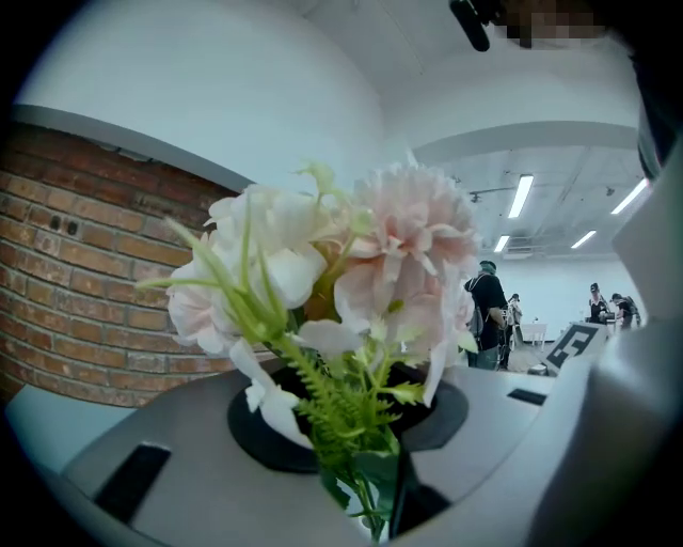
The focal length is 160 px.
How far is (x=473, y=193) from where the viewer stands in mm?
2175

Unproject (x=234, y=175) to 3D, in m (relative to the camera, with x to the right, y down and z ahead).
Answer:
(-0.284, -0.246, 0.333)

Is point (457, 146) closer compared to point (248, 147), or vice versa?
point (248, 147)

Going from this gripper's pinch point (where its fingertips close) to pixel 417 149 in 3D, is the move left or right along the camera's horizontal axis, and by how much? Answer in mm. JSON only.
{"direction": "right", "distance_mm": 487}

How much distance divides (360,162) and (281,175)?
51.7cm

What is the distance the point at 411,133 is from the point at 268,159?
109.7 cm

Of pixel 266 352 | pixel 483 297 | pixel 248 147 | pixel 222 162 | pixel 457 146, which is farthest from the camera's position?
pixel 483 297

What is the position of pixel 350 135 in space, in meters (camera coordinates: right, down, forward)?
(0.033, -0.717, 0.702)

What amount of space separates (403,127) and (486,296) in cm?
140.8

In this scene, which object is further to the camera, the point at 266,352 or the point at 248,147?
the point at 266,352

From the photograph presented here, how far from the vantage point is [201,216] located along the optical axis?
0.363 metres

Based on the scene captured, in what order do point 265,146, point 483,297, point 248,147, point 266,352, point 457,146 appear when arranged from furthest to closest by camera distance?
point 483,297 → point 457,146 → point 266,352 → point 265,146 → point 248,147

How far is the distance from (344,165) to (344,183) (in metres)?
0.098

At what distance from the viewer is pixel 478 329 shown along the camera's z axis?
916 millimetres

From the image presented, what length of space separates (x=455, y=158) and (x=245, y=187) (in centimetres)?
130.4

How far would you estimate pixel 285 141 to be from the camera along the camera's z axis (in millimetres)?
426

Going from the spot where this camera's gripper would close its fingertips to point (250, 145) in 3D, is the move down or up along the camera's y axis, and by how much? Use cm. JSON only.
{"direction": "up", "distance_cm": 40.0}

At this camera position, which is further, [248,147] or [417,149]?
[417,149]

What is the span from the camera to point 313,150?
517mm

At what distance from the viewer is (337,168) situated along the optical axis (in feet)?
2.033

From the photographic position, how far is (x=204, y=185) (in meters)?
0.358

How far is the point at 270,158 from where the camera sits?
1.288 ft

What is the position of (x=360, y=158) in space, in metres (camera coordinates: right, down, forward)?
(0.085, -0.601, 0.758)

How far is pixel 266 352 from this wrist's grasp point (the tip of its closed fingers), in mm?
534

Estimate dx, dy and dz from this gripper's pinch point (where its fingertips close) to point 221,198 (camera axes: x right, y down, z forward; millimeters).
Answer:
(-387, -279, 293)

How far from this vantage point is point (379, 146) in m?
0.949

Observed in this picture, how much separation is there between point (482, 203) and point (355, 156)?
304.3 cm
